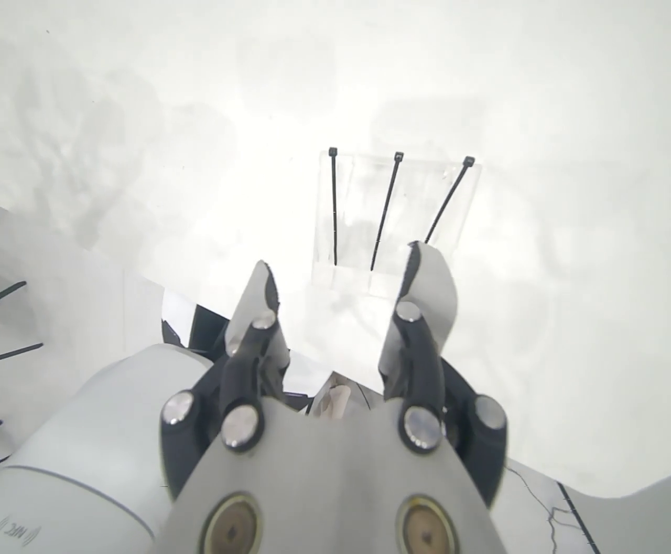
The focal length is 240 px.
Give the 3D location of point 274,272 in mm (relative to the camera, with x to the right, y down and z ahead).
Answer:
(-73, 11, 227)

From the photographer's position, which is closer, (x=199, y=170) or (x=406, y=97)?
(x=406, y=97)

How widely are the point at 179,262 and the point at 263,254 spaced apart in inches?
3.97

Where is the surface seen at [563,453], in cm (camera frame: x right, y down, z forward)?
(20.8, 18.7, 22.7)

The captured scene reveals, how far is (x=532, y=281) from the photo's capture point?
183 mm

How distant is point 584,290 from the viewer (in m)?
0.179

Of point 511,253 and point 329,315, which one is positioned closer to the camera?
point 511,253

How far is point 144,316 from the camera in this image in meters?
1.196

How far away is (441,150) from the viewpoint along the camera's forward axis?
0.551ft

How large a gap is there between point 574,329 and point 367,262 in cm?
17.6

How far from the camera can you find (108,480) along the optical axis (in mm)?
280

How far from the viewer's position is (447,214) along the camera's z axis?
0.180 metres

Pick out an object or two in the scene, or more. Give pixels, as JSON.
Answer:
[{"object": "outermost tie", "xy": [448, 200]}, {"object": "clear holder", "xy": [450, 230]}]

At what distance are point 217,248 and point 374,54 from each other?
20.8cm

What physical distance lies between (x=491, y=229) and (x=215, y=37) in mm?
249

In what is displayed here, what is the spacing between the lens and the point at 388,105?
0.165 metres

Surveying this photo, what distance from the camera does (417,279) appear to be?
0.098 m

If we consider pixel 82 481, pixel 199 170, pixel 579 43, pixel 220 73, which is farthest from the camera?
pixel 82 481
